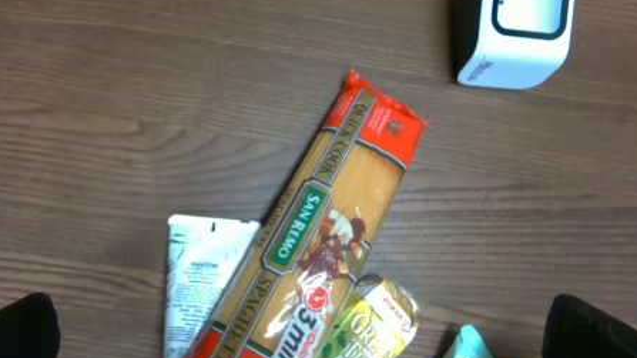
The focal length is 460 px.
### I'd like the distance from the camera to the surface at (x=33, y=9). A rough figure will do. Tell me briefly.
It's 16 in away.

### What depth would a depth sensor at the camera report for the surface at (x=248, y=93)? A rough figure will do. Tell me briefly.
Around 17 in.

### Let me know the depth of the surface at (x=396, y=243). A rough figure will do. Tell me briefly.
The camera is 16 in from the surface at (x=396, y=243).

### Which of the surface at (x=319, y=297) and the surface at (x=153, y=124) is at the greater distance from the camera? Tell me briefly.
I'd go with the surface at (x=153, y=124).

### How far does the surface at (x=498, y=254) lie from the point of view of this shot? A rough figure will do. Tell me briefly.
About 17 in.

